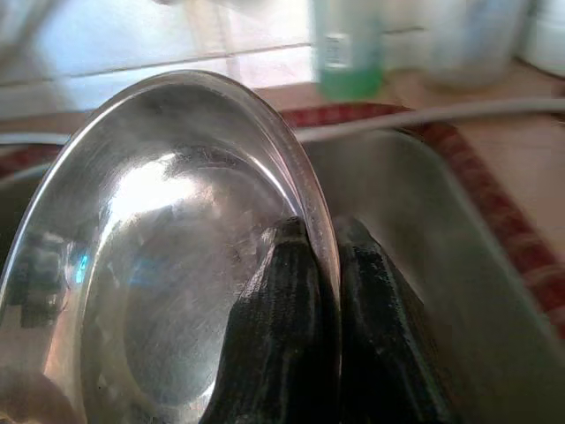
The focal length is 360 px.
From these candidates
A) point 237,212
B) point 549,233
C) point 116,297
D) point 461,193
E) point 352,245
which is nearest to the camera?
point 352,245

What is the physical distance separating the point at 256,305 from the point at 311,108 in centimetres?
28.8

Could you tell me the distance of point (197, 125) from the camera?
0.452 ft

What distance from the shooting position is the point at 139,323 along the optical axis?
15.3cm

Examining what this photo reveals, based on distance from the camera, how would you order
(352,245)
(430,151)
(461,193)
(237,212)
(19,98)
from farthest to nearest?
(19,98) → (430,151) → (461,193) → (237,212) → (352,245)

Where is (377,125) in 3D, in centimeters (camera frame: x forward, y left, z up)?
(29.1, -7.9, 6.6)

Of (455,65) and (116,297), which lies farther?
(455,65)

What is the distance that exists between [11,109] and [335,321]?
456mm

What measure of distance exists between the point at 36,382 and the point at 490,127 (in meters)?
0.330

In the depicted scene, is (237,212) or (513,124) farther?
(513,124)

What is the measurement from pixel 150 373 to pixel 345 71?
0.882 feet

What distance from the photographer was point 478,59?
0.289 meters

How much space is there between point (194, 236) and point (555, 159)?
0.246 m

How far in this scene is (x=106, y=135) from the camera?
0.156 meters

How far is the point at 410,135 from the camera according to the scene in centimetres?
28.6

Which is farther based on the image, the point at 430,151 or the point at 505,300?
the point at 430,151

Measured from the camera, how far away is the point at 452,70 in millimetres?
297

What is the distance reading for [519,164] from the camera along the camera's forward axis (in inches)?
9.47

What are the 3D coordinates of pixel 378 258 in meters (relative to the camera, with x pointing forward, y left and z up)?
(0.071, -0.019, -0.011)

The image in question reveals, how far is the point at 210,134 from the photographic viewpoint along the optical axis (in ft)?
0.449

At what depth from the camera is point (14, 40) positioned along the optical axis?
13.36 inches

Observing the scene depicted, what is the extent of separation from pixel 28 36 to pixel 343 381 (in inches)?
16.57

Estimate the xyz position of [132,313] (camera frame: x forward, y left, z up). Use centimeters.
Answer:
(15.8, 6.7, -4.8)
